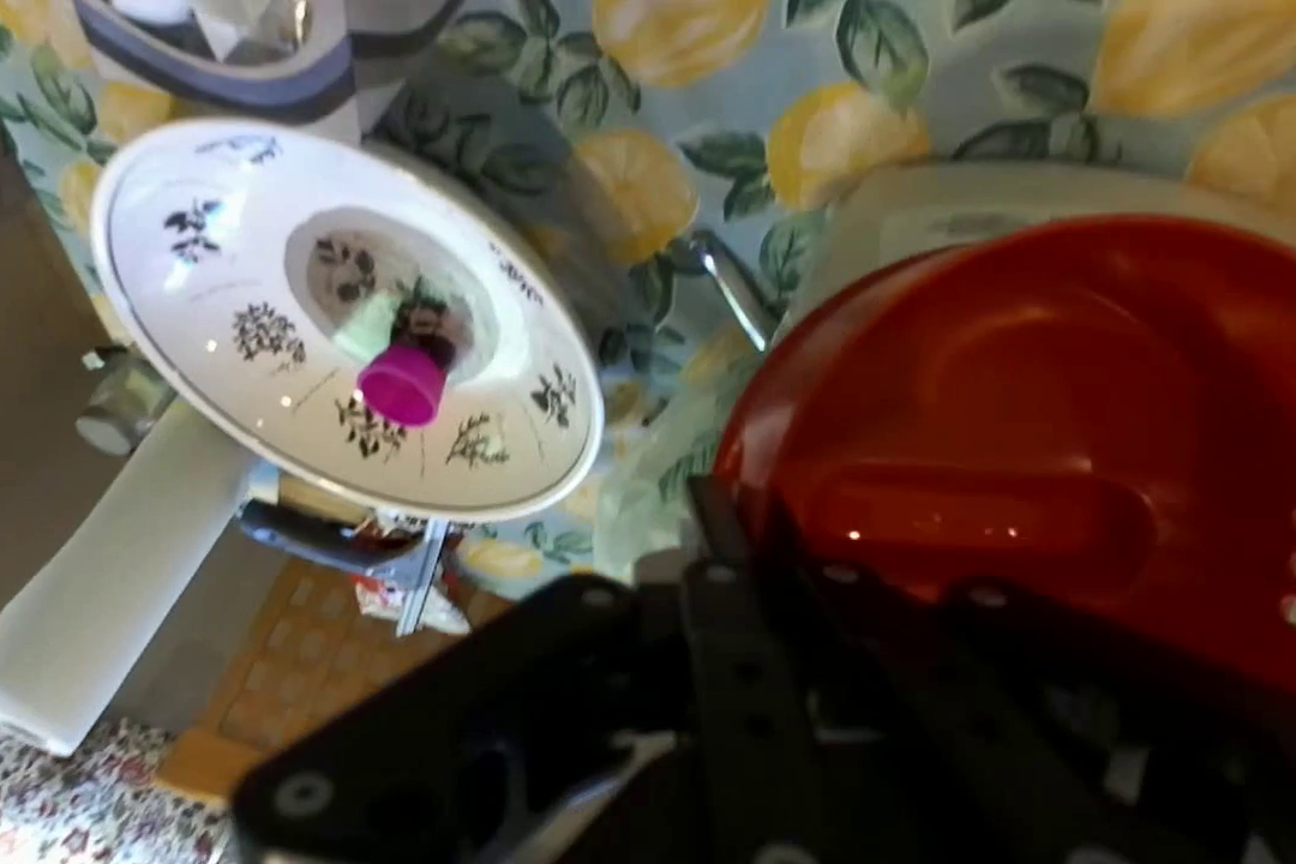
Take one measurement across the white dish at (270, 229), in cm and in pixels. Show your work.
Physical size ~ 32.7 cm
Edges: (111, 159), (589, 467)
Size in pixels = sqrt((589 - 111)**2 + (467 - 159)**2) = 569 px
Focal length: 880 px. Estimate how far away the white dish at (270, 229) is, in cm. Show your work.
Distance from the camera = focal length * physical size / size in pixels = 880 * 32.7 / 569 = 50.6 cm
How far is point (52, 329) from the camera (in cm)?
213.7
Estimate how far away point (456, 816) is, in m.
0.087
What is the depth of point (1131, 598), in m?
0.197
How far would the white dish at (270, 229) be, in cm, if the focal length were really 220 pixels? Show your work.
Distance from the camera = focal length * physical size / size in pixels = 220 * 32.7 / 569 = 12.6 cm
